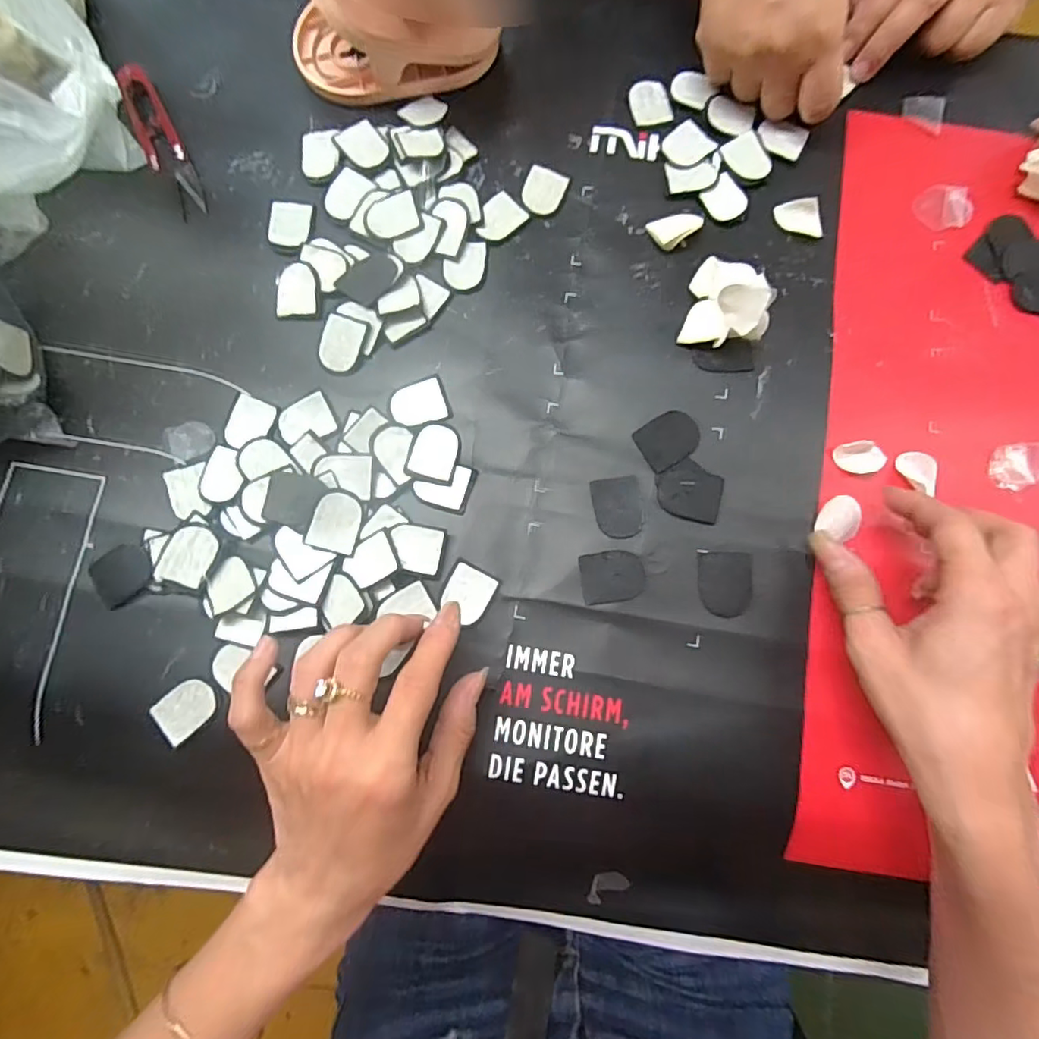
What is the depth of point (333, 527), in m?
0.30
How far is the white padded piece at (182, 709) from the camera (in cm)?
29.0
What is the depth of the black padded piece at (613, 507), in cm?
31.2
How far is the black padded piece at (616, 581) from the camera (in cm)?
30.4
